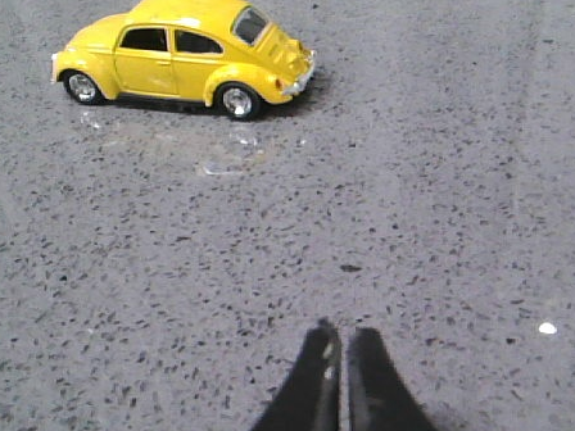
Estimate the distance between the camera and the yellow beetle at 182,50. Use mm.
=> ~253 millimeters.
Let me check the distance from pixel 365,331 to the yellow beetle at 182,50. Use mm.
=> ~175 millimeters.
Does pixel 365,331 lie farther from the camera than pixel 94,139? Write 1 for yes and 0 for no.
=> 0
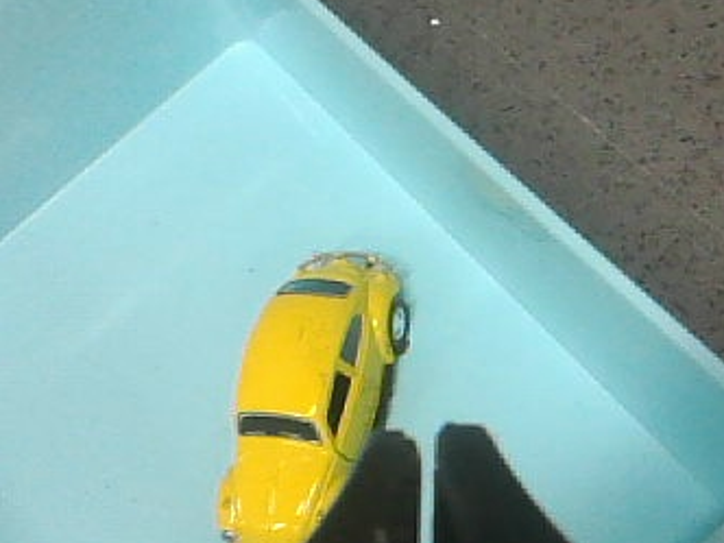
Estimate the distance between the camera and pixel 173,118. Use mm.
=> ~459 millimeters.
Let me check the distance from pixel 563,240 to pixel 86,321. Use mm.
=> ~229 millimeters.
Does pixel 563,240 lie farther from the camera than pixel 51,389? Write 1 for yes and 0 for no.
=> 0
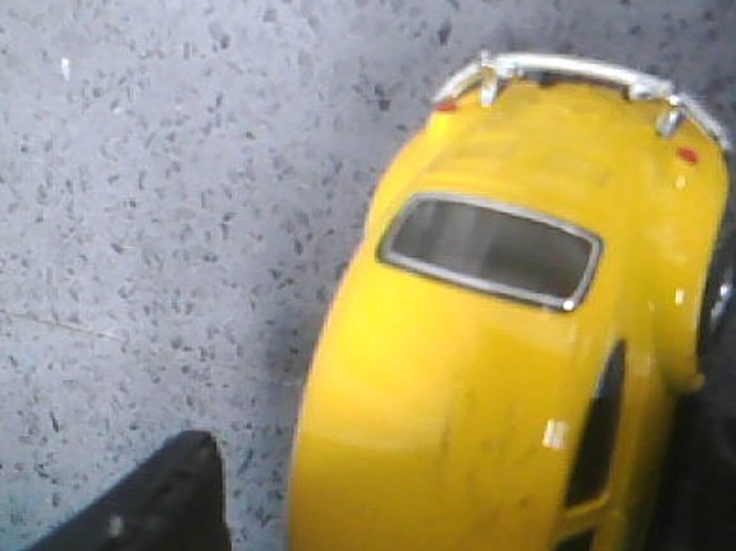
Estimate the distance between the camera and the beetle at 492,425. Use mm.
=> ~99 millimeters.
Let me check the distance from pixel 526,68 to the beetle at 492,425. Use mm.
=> ~53 millimeters.
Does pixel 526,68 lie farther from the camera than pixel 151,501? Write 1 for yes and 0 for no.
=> 1
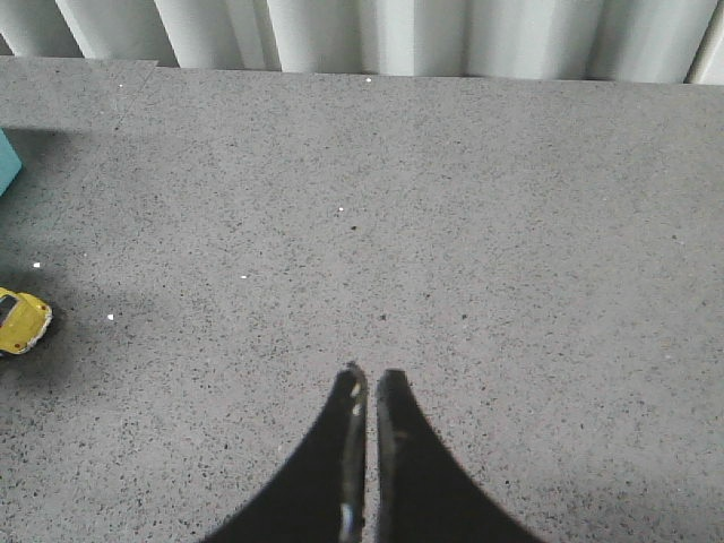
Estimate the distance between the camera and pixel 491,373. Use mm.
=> ~383 millimeters.
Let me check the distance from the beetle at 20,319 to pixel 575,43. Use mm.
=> ~551 millimeters.
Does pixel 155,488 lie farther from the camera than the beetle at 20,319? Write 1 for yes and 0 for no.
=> 0
